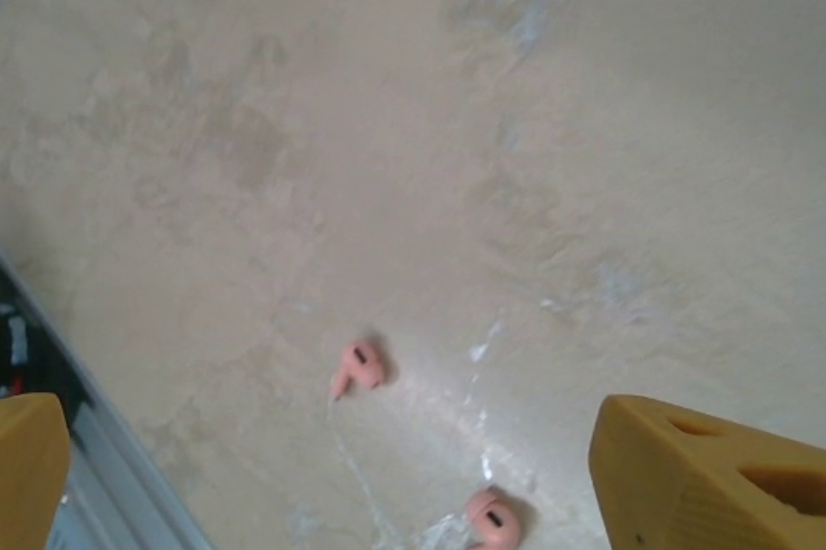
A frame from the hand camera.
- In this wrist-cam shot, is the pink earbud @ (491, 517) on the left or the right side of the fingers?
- right
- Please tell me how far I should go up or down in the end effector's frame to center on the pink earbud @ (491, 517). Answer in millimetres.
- down: 138 millimetres
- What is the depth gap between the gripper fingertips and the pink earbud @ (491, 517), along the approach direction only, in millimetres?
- 85 millimetres
